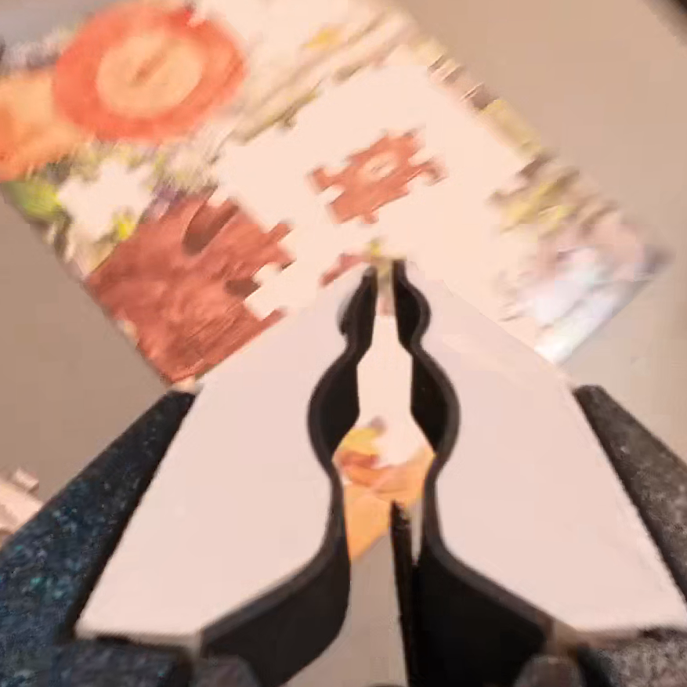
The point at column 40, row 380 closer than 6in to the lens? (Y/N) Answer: N.
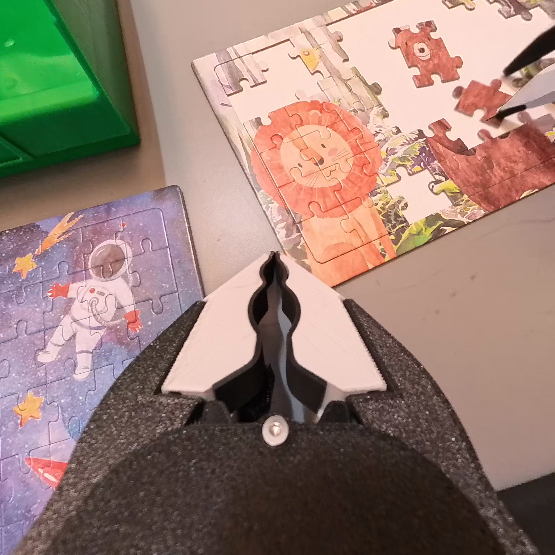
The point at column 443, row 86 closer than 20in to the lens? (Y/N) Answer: Y.
